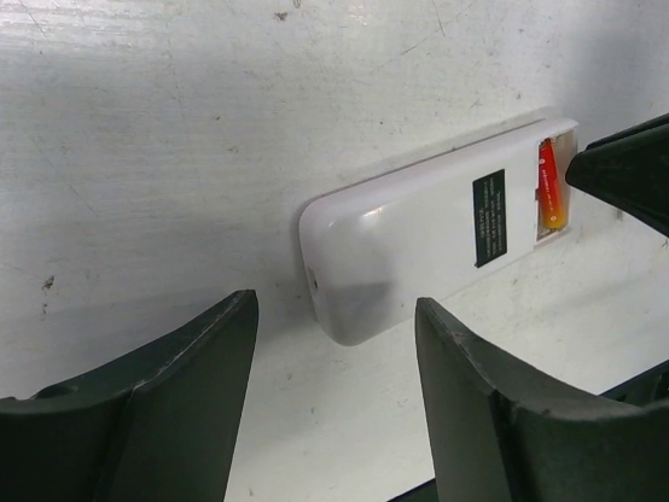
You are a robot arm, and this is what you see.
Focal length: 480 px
Give me the depth of pixel (533, 326). -> The range from the camera to pixel (533, 326) is 9.9 inches.
Depth estimate for pixel (68, 66), please. -> The camera is separated from pixel (68, 66) by 4.5 inches.
distance camera pixel (483, 480) -> From the lens, pixel (483, 480) is about 2.8 inches away.
Distance of pixel (42, 267) relative to pixel (406, 400)? -> The vector from pixel (406, 400) to pixel (42, 267) has a length of 6.2 inches.
